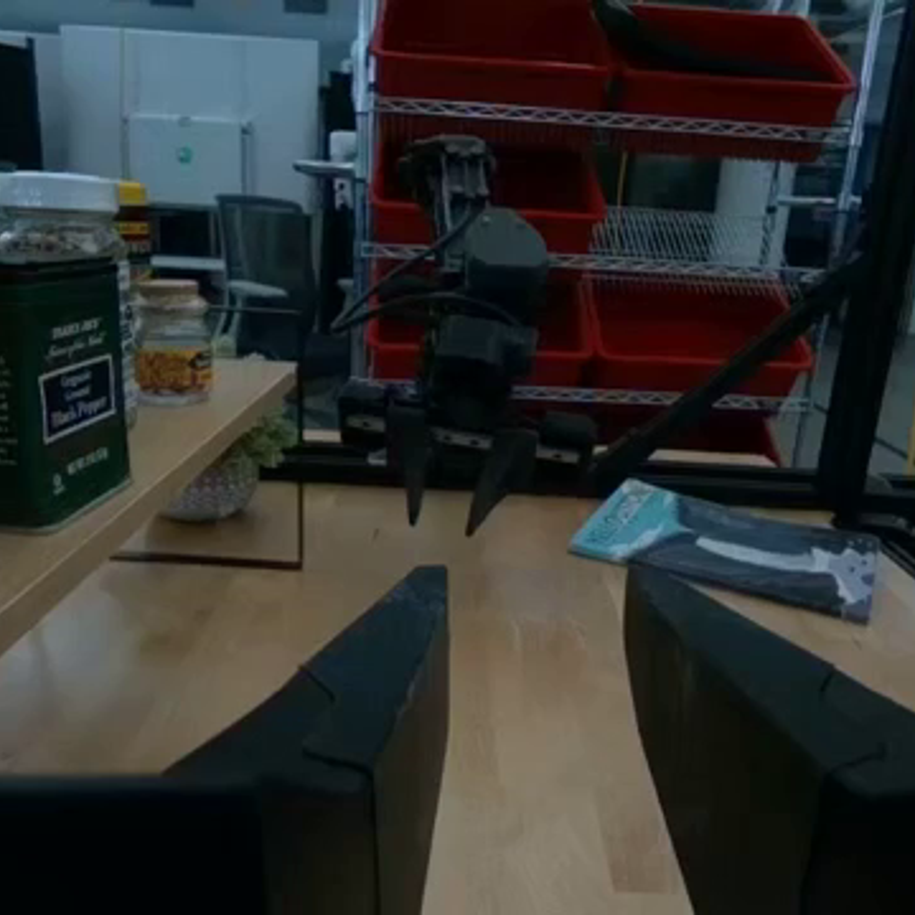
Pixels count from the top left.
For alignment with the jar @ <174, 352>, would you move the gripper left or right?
left
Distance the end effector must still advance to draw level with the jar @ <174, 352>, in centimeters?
30.2 cm
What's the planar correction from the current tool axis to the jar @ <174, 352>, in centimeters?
left: 15.8 cm and down: 3.0 cm
